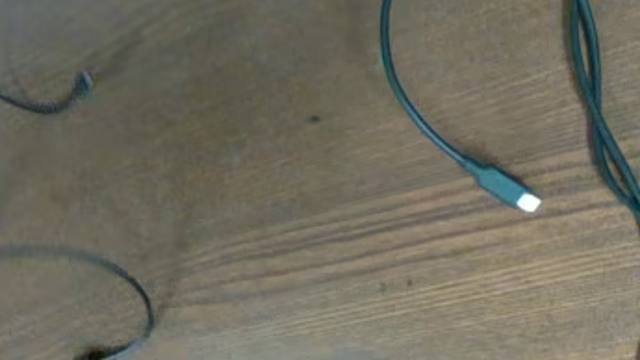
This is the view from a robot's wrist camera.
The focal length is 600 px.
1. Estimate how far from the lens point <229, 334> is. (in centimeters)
36.6 cm
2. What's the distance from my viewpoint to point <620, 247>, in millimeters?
250 mm
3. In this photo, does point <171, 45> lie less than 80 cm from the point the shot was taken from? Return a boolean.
True
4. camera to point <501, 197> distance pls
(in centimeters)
27.6 cm
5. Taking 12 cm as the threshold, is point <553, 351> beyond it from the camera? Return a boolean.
True
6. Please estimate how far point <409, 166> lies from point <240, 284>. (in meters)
0.127 m
